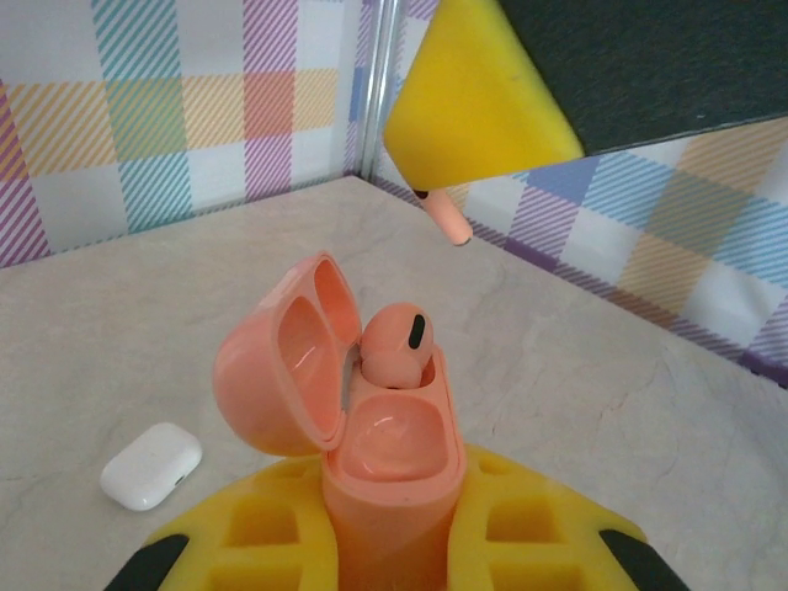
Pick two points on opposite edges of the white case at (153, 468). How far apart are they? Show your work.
True span: about 4.4 cm
Edge pixels: (129, 444), (174, 489)
Span in pixels = sqrt((174 - 129)^2 + (489 - 444)^2) = 64 px
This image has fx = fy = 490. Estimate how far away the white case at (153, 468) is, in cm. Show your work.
Depth = focal length * true span / span in pixels = 490 * 4.4 / 64 = 33.7 cm
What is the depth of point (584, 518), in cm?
6.2
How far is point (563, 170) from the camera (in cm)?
68.3
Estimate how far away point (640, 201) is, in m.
0.633
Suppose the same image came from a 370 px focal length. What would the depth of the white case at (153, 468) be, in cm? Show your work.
Depth = focal length * true span / span in pixels = 370 * 4.4 / 64 = 25.4 cm
